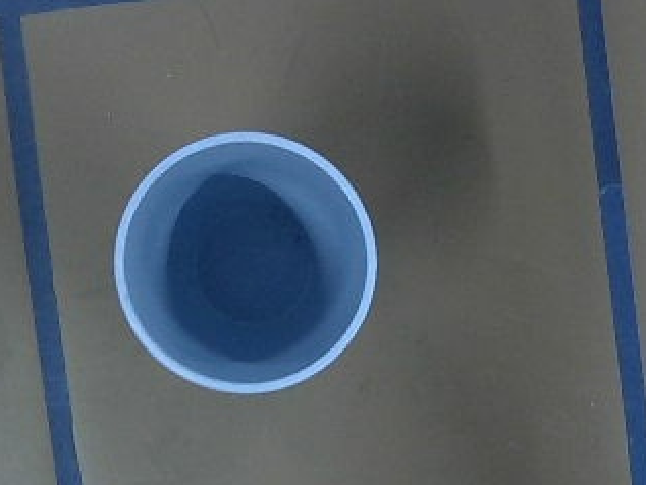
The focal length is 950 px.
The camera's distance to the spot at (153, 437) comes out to 38 cm.
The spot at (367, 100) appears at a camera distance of 39 cm.
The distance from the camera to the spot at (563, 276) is 39 cm.
